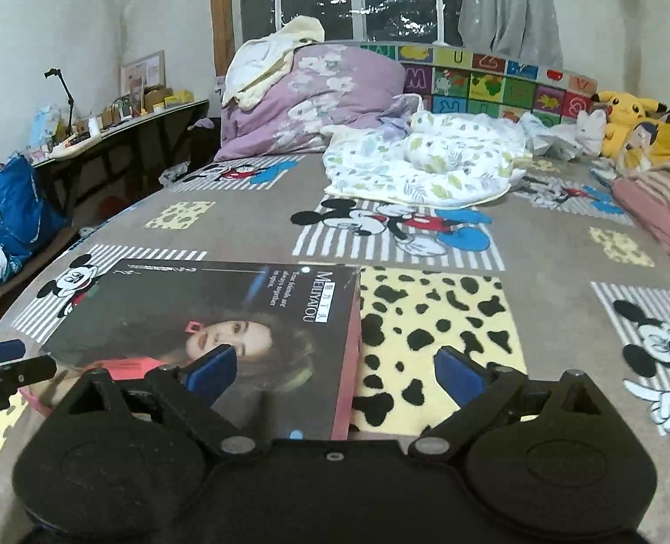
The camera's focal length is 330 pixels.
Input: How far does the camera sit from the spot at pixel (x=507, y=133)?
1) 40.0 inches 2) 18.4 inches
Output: 1)
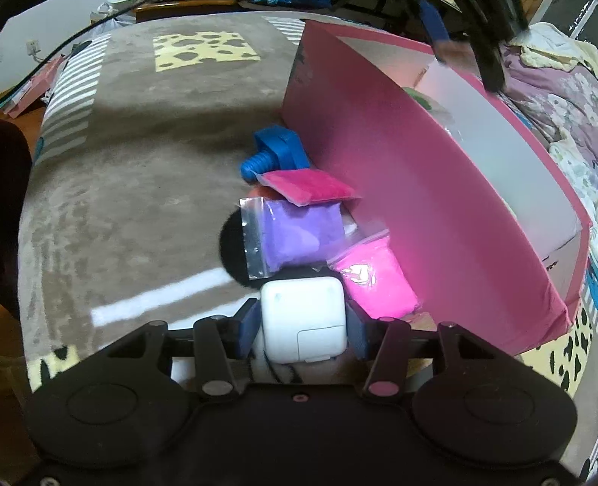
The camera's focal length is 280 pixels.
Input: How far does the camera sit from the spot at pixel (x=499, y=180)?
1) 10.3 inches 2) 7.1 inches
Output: 1)
